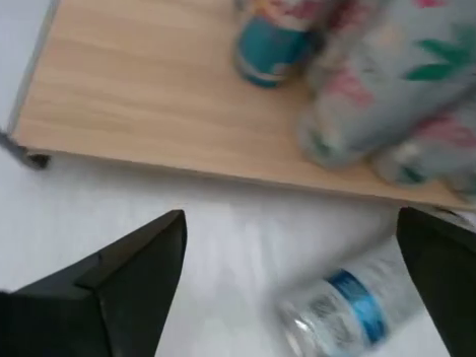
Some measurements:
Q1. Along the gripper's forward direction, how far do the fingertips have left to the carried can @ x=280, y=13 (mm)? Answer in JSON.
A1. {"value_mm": 108}

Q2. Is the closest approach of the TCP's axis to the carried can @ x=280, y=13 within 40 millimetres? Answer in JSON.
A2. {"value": false}

